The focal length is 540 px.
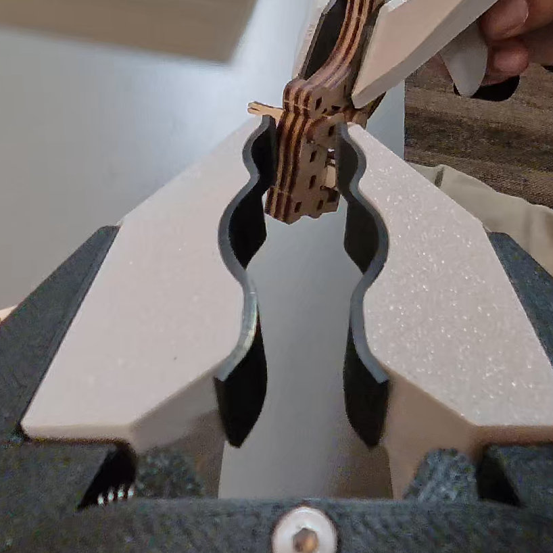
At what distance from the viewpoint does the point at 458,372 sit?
0.073 m

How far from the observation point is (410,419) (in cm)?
7.3

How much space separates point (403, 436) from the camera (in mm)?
76

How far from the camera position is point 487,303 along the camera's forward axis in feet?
0.263

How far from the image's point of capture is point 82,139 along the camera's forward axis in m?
0.273

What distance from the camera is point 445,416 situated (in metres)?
0.069

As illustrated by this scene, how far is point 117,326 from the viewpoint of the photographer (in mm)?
81

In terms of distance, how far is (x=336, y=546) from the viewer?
0.057 metres
